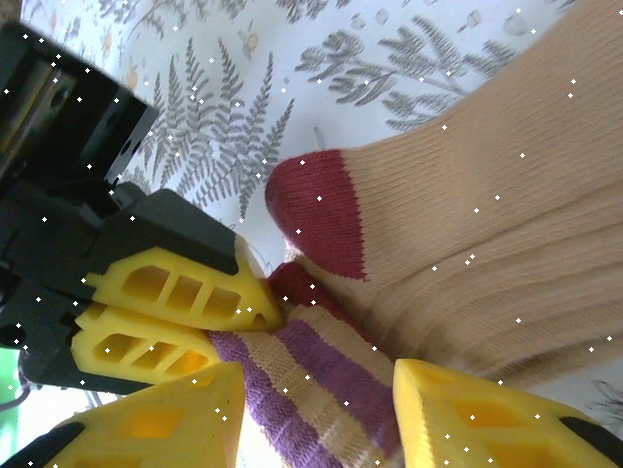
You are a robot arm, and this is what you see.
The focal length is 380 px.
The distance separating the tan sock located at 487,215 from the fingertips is 2.5 in.
